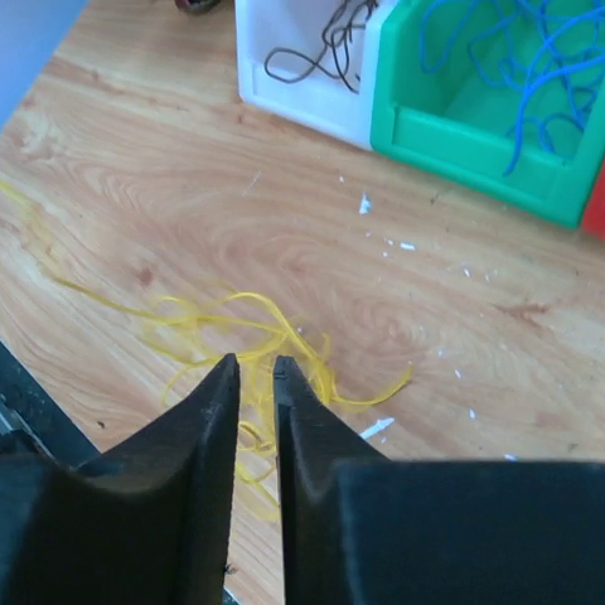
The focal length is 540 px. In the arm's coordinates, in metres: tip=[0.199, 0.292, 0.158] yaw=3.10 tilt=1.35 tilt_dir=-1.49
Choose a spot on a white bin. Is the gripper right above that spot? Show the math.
White bin: pixel (280, 24)
Where the gripper would land: (406, 457)
Gap right in the image ≈ -0.042 m
Gap up in the image ≈ 0.275 m
Image right, in the arm's axes = (cos(yaw), sin(yaw)) = (cos(3.10), sin(3.10)) = (-0.999, 0.042)
Image up, in the arm's axes = (-sin(yaw), cos(yaw)) = (-0.042, -0.999)
Move = gap right * image right + gap up * image up = -0.042 * (-0.999, 0.042) + 0.275 * (-0.042, -0.999) = (0.030, -0.276) m
Goal = tip + move = (0.199, 0.292) + (0.030, -0.276) = (0.229, 0.016) m
Length of the move = sqrt(0.030^2 + (-0.276)^2) = 0.278 m
Lined up (within 0.02 m)? 0.278 >= 0.02, so no
